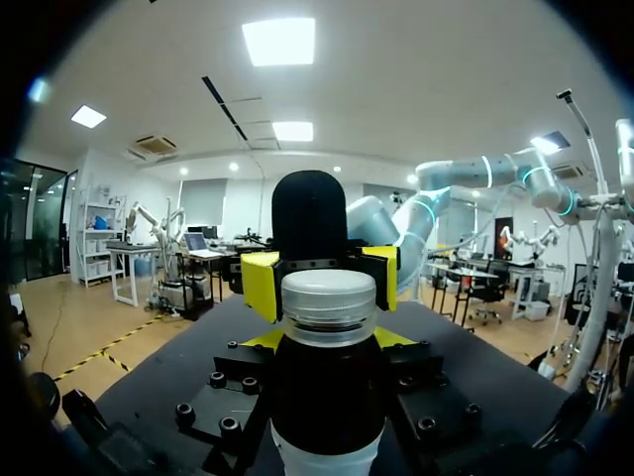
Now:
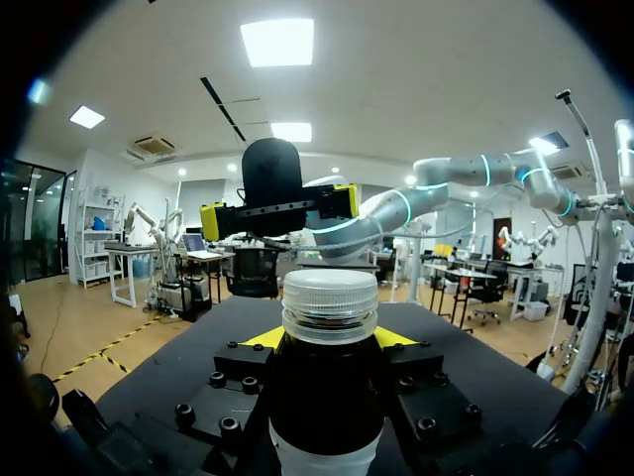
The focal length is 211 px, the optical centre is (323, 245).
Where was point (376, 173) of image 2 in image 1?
[377, 171]
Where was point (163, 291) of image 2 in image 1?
[165, 289]
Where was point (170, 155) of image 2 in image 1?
[172, 154]
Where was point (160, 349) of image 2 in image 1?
[161, 348]
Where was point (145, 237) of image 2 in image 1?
[146, 236]
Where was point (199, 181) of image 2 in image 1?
[201, 181]
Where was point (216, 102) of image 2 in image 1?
[218, 101]
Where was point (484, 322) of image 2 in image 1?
[486, 322]
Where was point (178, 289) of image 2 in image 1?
[180, 287]
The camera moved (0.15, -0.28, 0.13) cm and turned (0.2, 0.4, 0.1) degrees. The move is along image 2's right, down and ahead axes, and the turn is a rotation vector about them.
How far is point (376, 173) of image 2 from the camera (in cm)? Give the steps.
In image 1: (377, 171)
Lens distortion: small
Corrected for the turn = (377, 171) rotated by (-0.2, -0.4, -0.1) degrees = (375, 172)
Disparity in x = 375 − 376 = -1 px, too small to triangulate
Depth ≈ 397.5 cm
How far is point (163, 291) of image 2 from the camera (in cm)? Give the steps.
In image 1: (165, 289)
Lens distortion: too large to triangulate
Depth ≈ 186.5 cm
